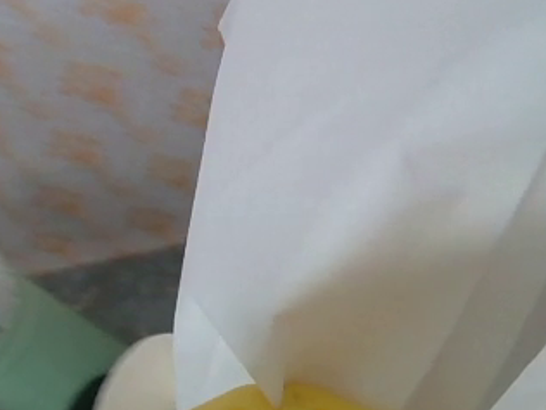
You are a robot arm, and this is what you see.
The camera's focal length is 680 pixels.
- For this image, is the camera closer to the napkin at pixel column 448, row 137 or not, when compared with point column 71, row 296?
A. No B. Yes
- B
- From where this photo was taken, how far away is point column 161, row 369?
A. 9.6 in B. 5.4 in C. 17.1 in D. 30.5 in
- C
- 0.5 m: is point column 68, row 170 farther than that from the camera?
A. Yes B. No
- A
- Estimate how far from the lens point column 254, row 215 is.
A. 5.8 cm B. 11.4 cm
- B
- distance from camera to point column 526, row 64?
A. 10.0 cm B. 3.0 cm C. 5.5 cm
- A
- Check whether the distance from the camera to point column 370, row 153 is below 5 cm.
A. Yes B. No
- B
